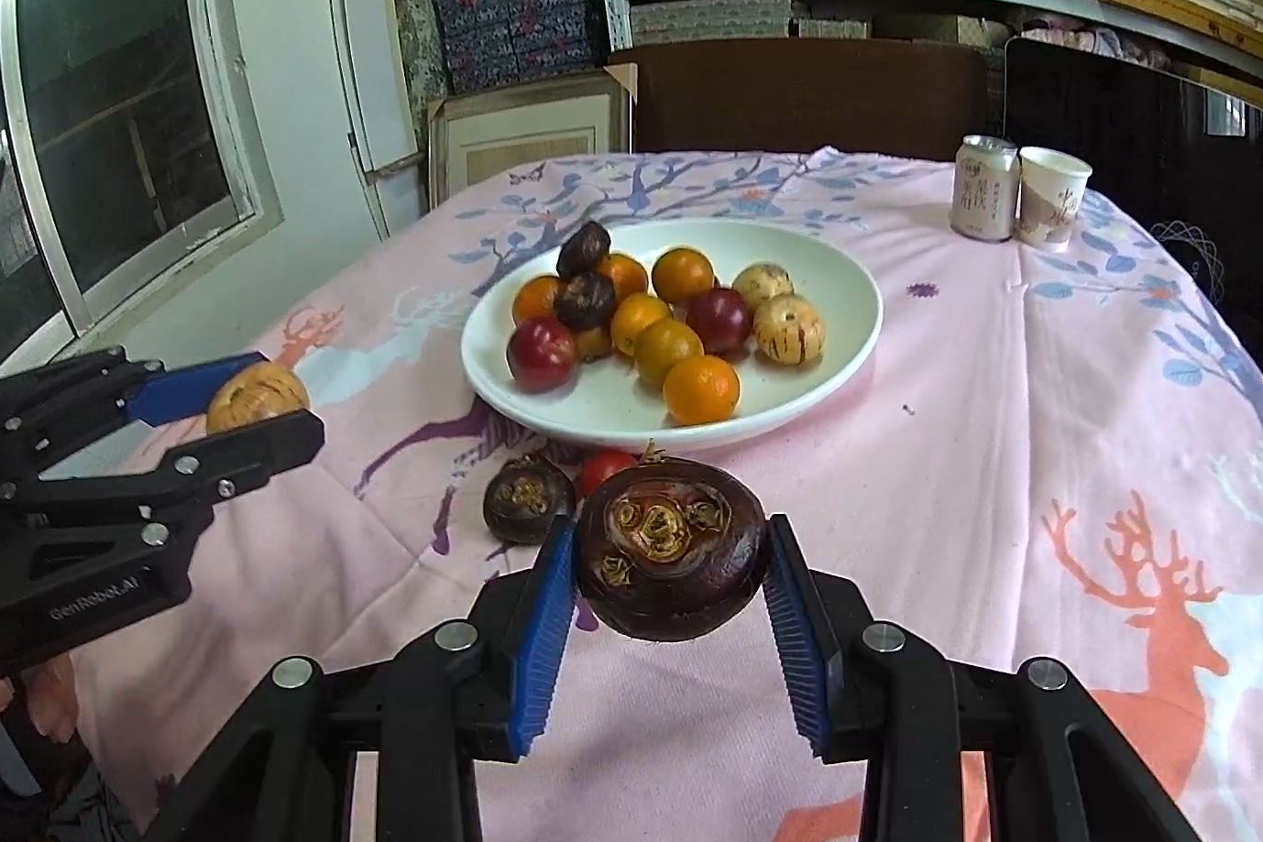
- If a person carried the orange located at x=702, y=389 to the paper cup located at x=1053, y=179, would they be moving it farther from the camera or closer to the camera?
= farther
- Which is it in the photo: is the paper cup to the left or to the right of the orange located at x=702, y=389?
= right
- right or left: where does the paper cup have to go to get to the dark fruit located at x=539, y=348?
= left
- In the camera's frame, what displacement brings the white plate located at x=605, y=406 to where the orange located at x=702, y=389 is? Give left/right, up/down and forward/back. Answer in inches.
= 2.0 to the right, 0.4 up, 1.6 back
- With respect to the picture, does the paper cup head down or up to reach the dark fruit located at x=539, y=348?
= down
- Check this for me: is the dark fruit located at x=539, y=348 narrower than 3 inches? Reply YES or NO.
= YES.
